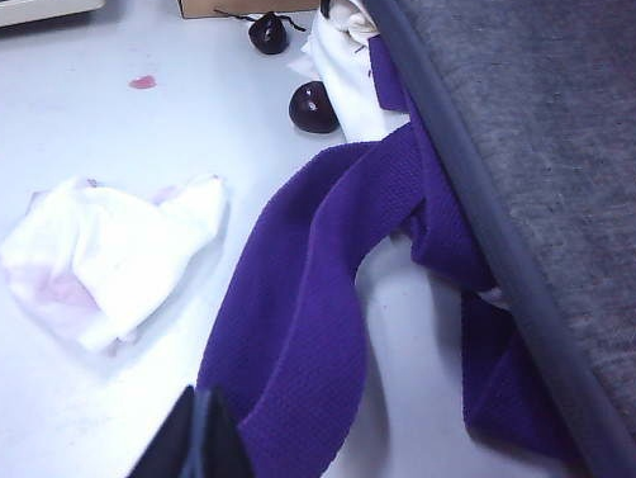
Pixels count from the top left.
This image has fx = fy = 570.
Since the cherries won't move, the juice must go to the right in the image to meet it.
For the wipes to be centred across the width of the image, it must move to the right.
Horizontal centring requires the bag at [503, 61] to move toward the left.
